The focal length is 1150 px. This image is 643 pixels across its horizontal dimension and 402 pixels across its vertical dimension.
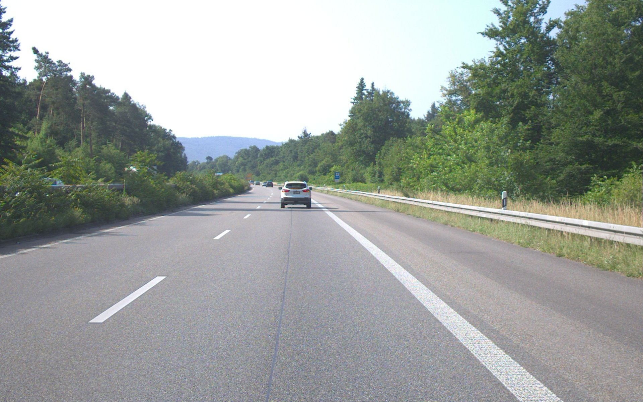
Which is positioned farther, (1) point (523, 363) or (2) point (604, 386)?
(1) point (523, 363)

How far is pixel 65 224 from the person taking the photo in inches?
1246

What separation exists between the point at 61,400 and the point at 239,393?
4.21 ft

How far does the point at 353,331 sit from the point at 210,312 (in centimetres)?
236

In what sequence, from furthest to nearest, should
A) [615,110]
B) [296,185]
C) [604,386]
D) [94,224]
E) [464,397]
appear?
[615,110], [296,185], [94,224], [604,386], [464,397]

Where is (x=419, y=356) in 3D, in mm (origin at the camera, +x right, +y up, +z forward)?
(896, -1419, 10271)

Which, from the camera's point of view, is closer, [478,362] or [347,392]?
[347,392]

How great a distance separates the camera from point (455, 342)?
11.2m

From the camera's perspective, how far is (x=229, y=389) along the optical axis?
8.59 metres

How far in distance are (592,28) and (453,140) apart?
12868mm

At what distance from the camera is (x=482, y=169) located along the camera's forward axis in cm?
5957

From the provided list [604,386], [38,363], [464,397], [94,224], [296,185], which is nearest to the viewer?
[464,397]

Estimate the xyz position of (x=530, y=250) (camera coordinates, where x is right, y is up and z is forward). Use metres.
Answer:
(4.88, -1.23, 26.46)

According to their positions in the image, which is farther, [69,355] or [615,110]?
[615,110]

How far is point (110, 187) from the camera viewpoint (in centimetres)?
4158

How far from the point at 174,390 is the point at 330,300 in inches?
264

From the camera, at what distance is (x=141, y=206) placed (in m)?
47.8

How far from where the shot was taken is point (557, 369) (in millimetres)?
9679

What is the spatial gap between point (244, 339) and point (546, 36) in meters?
69.2

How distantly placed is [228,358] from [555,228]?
733 inches

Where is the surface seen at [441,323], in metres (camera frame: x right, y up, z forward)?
(1.36, -1.40, 12.78)

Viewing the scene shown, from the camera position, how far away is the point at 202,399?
8157 millimetres

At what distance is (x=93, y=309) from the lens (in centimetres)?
1398
